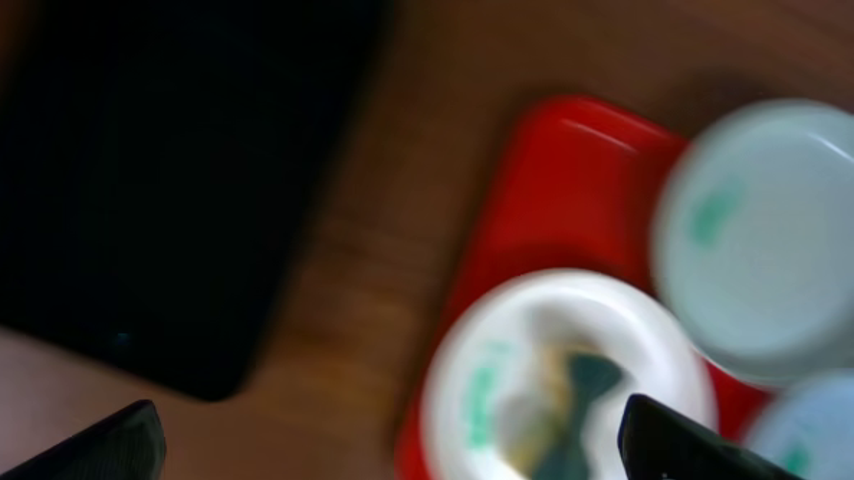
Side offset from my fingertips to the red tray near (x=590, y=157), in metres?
right: 0.139

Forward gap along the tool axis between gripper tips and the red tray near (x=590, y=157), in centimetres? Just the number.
25.8

